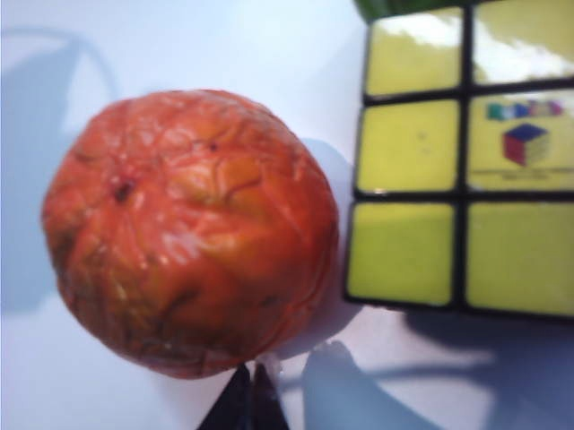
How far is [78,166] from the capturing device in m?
0.089

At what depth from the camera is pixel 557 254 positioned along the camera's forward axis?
0.061 m

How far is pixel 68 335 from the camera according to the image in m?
0.170

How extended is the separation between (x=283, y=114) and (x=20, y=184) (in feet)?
0.473

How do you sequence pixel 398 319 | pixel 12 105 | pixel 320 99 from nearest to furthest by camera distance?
pixel 398 319 → pixel 320 99 → pixel 12 105

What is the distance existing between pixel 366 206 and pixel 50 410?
164mm

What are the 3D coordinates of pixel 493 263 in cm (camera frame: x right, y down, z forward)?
(3.1, 0.8, 6.4)

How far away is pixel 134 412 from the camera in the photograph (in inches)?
5.89

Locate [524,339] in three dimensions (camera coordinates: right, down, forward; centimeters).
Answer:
(6.2, 3.4, 10.9)

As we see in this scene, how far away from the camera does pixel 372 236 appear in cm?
7.2

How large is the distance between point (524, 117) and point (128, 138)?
75mm

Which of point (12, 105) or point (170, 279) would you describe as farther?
point (12, 105)

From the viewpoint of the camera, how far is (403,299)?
2.66 inches

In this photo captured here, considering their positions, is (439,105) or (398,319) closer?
(439,105)

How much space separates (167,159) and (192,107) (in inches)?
0.56

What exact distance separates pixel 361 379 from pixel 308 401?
19mm

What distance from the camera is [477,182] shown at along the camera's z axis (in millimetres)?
68

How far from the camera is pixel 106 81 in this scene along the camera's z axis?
0.652 feet

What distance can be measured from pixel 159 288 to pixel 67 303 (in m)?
0.030

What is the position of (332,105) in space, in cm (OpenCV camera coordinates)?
(1.5, -3.9, 14.8)

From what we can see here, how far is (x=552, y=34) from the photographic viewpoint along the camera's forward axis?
68 mm

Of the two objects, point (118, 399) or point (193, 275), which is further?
point (118, 399)

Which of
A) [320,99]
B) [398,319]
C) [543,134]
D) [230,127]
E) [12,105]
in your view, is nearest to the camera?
[543,134]
